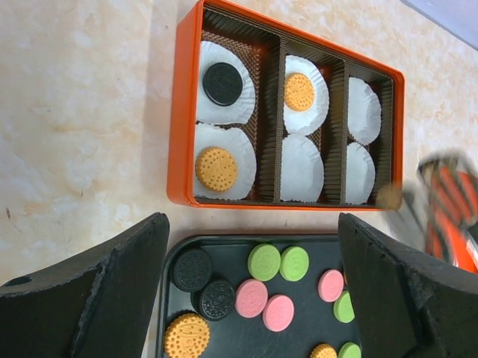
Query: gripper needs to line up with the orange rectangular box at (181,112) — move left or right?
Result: Left.
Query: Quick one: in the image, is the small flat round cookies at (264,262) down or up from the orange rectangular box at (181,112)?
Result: Down.
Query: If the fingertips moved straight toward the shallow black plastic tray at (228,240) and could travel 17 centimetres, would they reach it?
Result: No.
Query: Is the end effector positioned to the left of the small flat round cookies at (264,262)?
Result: Yes.
